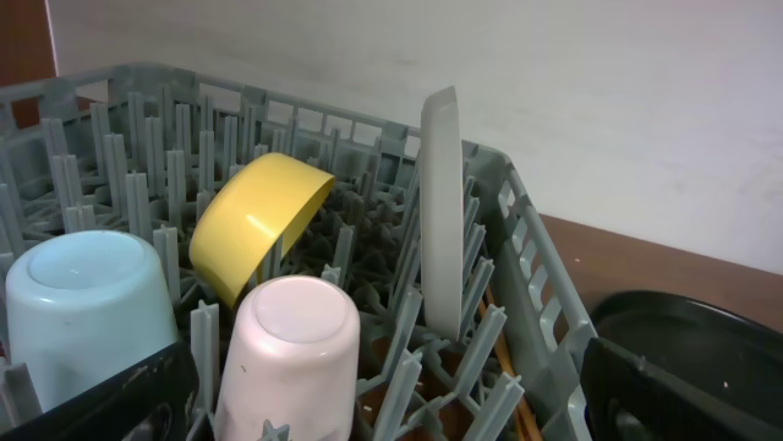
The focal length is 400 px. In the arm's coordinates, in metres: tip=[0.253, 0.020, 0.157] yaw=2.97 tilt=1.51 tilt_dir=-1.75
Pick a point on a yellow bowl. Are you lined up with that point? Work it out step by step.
Yellow bowl: at (264, 206)
Where the gripper would land if it went straight down: below the picture
Error right in the picture ≈ -0.065 m
Error up in the picture ≈ 0.142 m
Picture right, in the arm's axes = (cos(yaw), sin(yaw)) = (cos(2.97), sin(2.97)) = (-0.985, 0.171)
Picture up, in the arm's axes = (-sin(yaw), cos(yaw)) = (-0.171, -0.985)
Move = error right × picture right + error up × picture up = -0.065 × (-0.985, 0.171) + 0.142 × (-0.171, -0.985) = (0.040, -0.151) m
Target = tip + move = (0.253, 0.020) + (0.040, -0.151) = (0.293, -0.131) m
Length of the move = √(0.040² + (-0.151)²) = 0.156 m
Lined up (within 0.02 m)? 0.156 ≥ 0.02, so no
